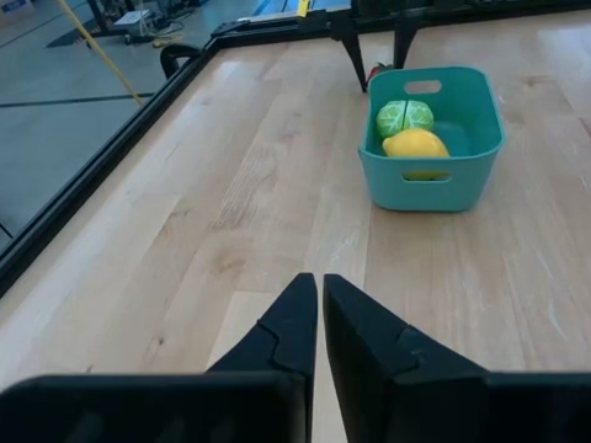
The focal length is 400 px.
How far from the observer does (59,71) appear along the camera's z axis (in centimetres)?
390.1

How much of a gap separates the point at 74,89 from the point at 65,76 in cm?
45.1

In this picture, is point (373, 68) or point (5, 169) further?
point (5, 169)

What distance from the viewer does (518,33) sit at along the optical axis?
562 millimetres

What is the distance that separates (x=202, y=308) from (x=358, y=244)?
0.423 ft

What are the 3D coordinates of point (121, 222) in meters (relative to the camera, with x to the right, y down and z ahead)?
(-0.172, 0.001, 0.388)

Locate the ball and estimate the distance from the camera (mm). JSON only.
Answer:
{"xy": [403, 117], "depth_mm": 372}

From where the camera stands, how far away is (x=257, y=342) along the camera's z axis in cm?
6.7

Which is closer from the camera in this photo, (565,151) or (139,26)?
(565,151)

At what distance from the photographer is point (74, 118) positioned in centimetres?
295.3

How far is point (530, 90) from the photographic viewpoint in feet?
1.465

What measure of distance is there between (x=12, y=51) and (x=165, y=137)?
5823 millimetres

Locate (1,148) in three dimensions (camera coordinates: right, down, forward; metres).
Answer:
(-2.102, -0.524, 2.773)

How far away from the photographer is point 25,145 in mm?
2731

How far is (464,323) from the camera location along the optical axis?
25.0 centimetres

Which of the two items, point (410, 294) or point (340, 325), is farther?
point (410, 294)

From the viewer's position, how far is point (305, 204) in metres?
0.363

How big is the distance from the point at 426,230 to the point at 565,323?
0.109m
